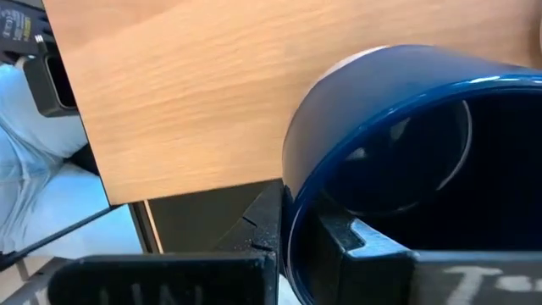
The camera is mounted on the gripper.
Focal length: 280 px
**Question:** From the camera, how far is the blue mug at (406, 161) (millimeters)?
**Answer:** 147 mm.

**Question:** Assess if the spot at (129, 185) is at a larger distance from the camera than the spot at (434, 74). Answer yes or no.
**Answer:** Yes.

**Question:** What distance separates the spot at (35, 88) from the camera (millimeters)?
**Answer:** 218 mm.

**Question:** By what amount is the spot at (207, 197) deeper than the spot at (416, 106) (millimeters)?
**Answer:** 197 mm.

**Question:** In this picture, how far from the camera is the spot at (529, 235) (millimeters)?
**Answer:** 109 mm.

